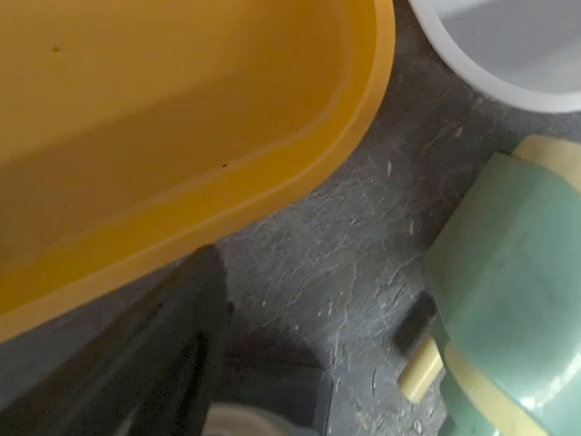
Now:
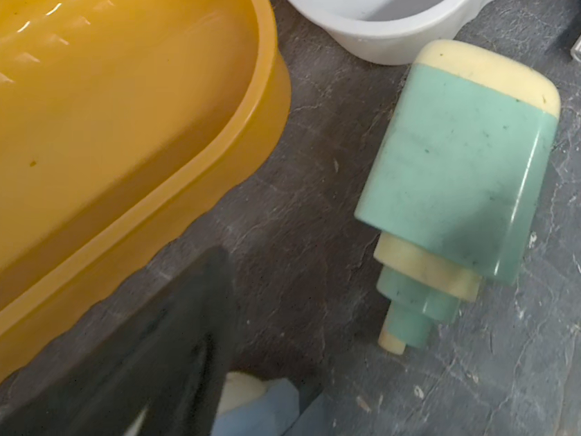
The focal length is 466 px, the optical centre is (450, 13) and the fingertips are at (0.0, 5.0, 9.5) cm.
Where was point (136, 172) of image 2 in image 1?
[171, 103]
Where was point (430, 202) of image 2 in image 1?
[542, 361]
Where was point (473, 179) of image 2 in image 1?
out of view
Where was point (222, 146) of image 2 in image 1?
[298, 171]
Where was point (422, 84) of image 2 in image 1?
[562, 208]
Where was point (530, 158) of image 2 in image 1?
out of view
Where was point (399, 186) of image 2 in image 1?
[511, 327]
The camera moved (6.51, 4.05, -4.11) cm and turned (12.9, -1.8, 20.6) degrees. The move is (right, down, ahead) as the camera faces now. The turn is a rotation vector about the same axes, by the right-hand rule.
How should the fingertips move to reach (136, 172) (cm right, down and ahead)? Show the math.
Same point in image 1: (171, 103)
Lens distortion: small
Without the rotation = (171, 103) rotated by (-12.9, 1.8, -20.6) degrees = (237, 315)
Shift in y = 315 - 172 = 143 px
Pixels from centre = 315 - 13 = 302 px
Depth = (focal length * move down - pixels from centre * move ahead) / shift = (466 * 4.05 - 302 * (-4.11)) / 143 = (1887.3 - (-1241.22)) / 143 = 3128.52 / 143 = 21.9 cm
Right of the camera ~ -14.8 cm
Down from the camera ~ 7.1 cm
From the fingertips = (right, down, depth) - fingertips = (-14.8, 7.1, 21.9) - (0.0, 5.0, 9.5) = (-14.8, 2.1, 12.4) cm
Between the fingers? no
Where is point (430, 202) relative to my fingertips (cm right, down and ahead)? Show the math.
Same point in image 1: (542, 361)
Lens distortion: small
Without the rotation = (542, 361) rotated by (-12.9, 1.8, -20.6) degrees = (745, 488)
Shift in x = 745 - 430 = 315 px
Pixels from centre = 745 - 450 = 295 px
Depth = (focal length * move right - pixels from centre * move ahead) / shift = (466 * 6.51 - 295 * (-4.11)) / 315 = (3033.66 - (-1212.45)) / 315 = 4246.11 / 315 = 13.5 cm
Right of the camera ~ -0.6 cm
Down from the camera ~ 5.2 cm
From the fingertips = (right, down, depth) - fingertips = (-0.6, 5.2, 13.5) - (0.0, 5.0, 9.5) = (-0.6, 0.2, 4.0) cm
Between the fingers? no
